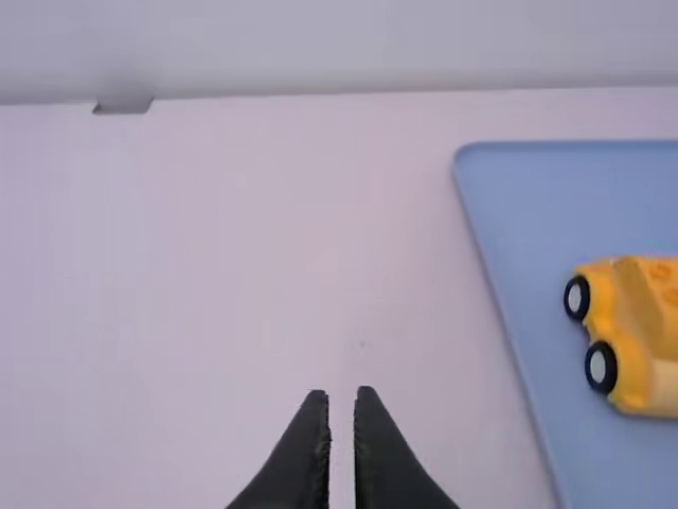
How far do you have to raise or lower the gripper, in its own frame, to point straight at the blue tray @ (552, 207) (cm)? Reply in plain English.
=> The gripper's vertical error to the blue tray @ (552, 207), expressed in its own frame, is 4.0 cm down.
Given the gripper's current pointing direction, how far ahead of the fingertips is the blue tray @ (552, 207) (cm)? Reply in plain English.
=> Ignoring sideways offset, the blue tray @ (552, 207) is ahead of the fingertips along the gripper's axis by 26.3 cm.
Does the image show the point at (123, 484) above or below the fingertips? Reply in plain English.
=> The point at (123, 484) appears below the fingertips in the image.
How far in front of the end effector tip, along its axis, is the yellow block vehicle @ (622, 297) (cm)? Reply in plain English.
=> The remaining forward travel before the fingers are even with the yellow block vehicle @ (622, 297) is 13.4 cm.
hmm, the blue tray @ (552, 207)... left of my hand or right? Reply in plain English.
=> The lateral correction needed for the blue tray @ (552, 207) is to the right.
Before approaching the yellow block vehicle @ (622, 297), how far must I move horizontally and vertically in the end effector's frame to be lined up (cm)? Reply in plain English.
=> To line the gripper up with the yellow block vehicle @ (622, 297) in its own frame, it should move 16.1 cm right and 5.0 cm down.
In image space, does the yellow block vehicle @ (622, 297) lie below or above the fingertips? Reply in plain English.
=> The yellow block vehicle @ (622, 297) appears above the fingertips in the picture.
